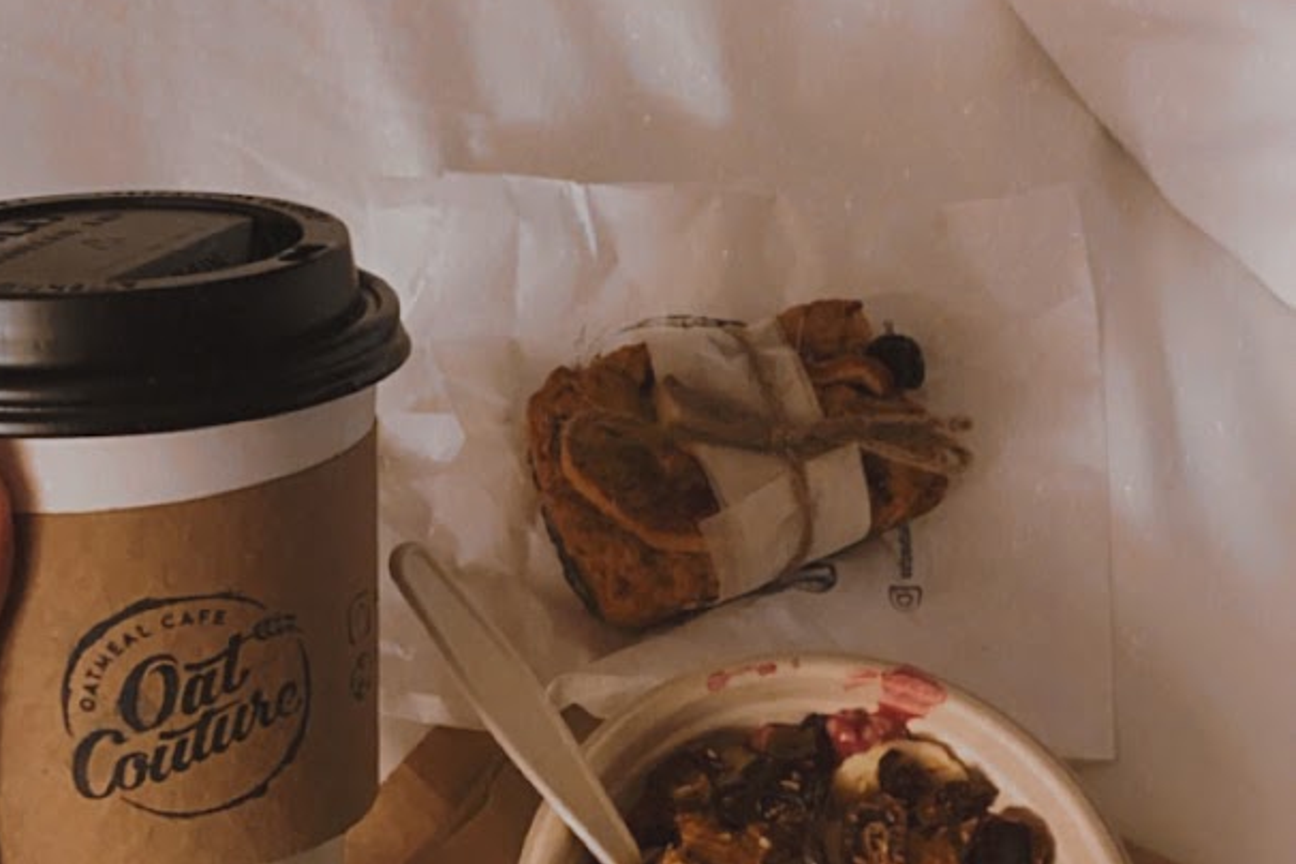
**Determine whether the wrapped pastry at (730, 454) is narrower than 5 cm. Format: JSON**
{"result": false}

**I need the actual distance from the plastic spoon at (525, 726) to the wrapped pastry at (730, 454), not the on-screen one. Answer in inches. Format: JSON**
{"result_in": 4.5}

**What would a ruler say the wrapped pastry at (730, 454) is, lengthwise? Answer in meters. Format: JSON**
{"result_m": 0.099}

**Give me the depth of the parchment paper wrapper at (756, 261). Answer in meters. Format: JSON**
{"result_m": 0.613}

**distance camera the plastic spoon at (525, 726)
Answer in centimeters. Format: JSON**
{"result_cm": 49.5}

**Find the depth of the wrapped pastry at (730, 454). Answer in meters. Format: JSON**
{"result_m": 0.575}

